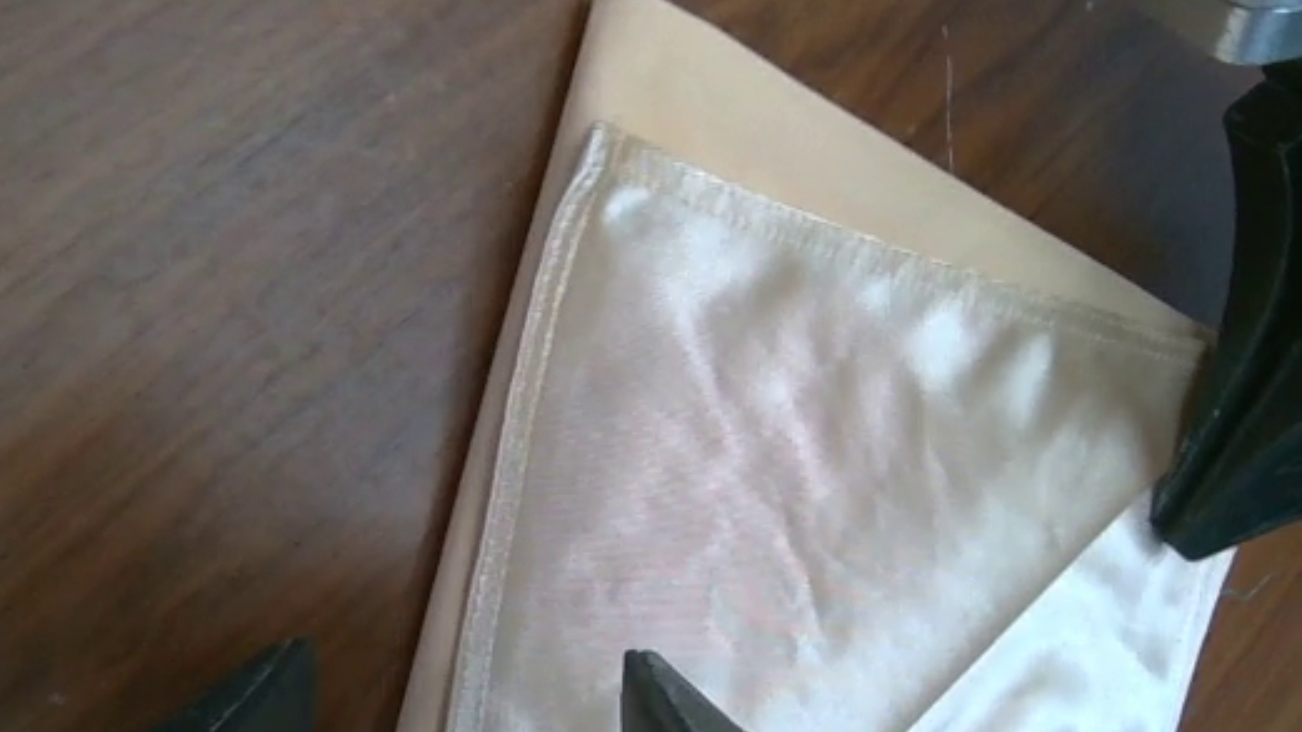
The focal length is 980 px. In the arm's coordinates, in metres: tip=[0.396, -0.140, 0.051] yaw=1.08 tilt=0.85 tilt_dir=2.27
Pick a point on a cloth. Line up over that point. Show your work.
Cloth: at (820, 463)
Where the gripper would land: (397, 630)
Offset right in the image ≈ 0.100 m
Offset up in the image ≈ 0.031 m
Image right, in the arm's axes = (cos(yaw), sin(yaw)) = (cos(1.08), sin(1.08)) = (0.471, 0.882)
Image up, in the arm's axes = (-sin(yaw), cos(yaw)) = (-0.882, 0.471)
Move = offset right * image right + offset up * image up = 0.100 * (0.471, 0.882) + 0.031 * (-0.882, 0.471) = (0.020, 0.103) m
Goal = tip + move = (0.396, -0.140) + (0.020, 0.103) = (0.416, -0.037) m
Length of the move = sqrt(0.020^2 + 0.103^2) = 0.105 m
Lined up to begin with (within 0.02 m)? 0.105 >= 0.02, so no
